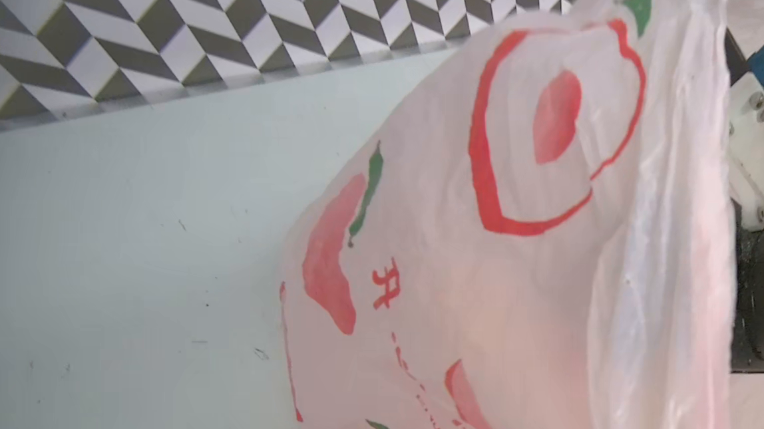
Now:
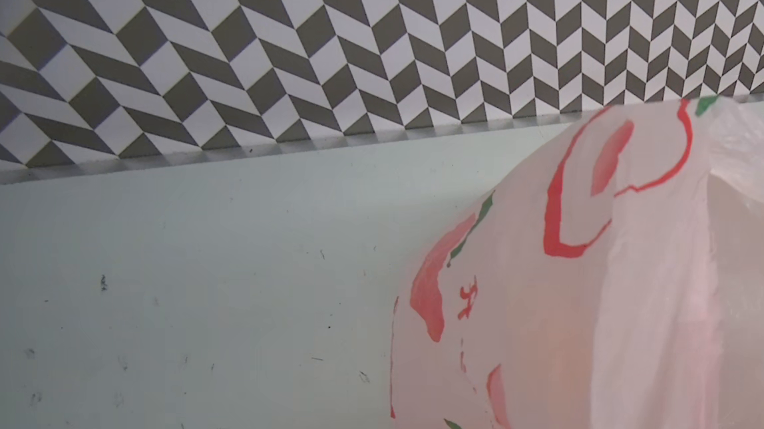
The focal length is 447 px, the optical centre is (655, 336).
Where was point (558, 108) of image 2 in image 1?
[442, 32]
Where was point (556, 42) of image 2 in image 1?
out of view
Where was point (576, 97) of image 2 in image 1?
[461, 18]
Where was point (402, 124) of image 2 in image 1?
[255, 66]
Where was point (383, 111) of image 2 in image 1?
[227, 51]
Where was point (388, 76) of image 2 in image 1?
[222, 5]
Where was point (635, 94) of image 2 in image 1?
[527, 9]
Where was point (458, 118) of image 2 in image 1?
[324, 53]
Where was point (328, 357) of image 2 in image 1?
[214, 337]
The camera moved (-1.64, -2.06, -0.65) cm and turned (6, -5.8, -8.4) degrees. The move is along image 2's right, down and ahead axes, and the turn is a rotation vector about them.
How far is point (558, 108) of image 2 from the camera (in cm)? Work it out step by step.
In image 1: (442, 32)
Lens distortion: small, but non-square pixels can throw off triangulation
Estimated depth: about 47.9 cm
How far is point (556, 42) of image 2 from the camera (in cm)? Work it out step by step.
In image 1: out of view, so can't triangulate
Estimated depth: about 43.1 cm
